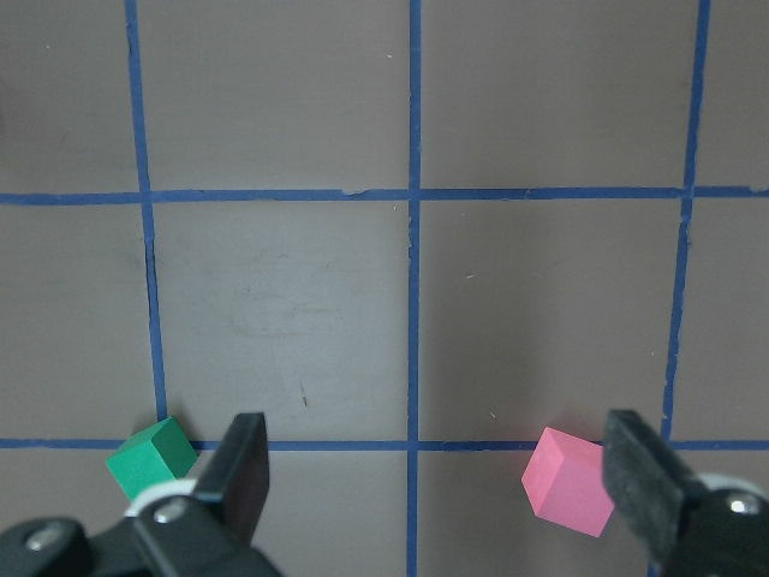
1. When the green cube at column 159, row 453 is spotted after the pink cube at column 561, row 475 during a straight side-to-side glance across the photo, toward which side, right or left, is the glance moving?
Left
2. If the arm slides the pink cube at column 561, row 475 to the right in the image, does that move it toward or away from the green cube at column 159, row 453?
Away from
